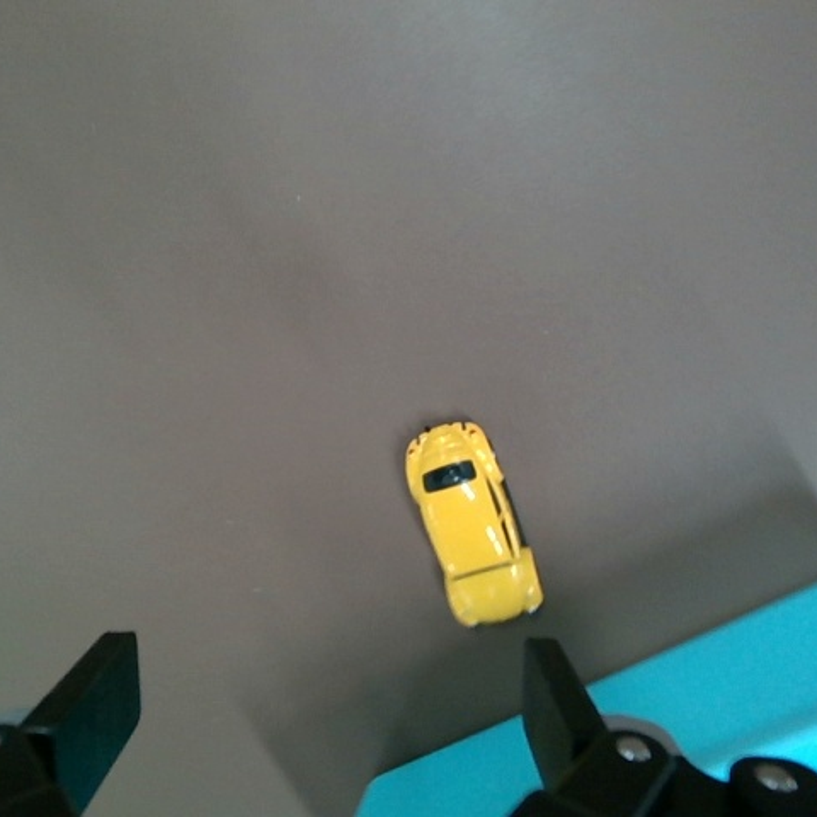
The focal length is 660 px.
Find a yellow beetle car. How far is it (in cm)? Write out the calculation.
Position in the image: (453, 472)
Endpoints: (438, 426), (505, 621)
Size in pixels = √((505 − 438)² + (621 − 426)²) = 206 px
True size ≈ 10.3 cm
Depth = focal length × true size / size in pixels = 660 × 10.3 / 206 = 33.0 cm
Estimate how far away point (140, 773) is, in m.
0.408
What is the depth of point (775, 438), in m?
0.311
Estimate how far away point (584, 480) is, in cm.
33.1
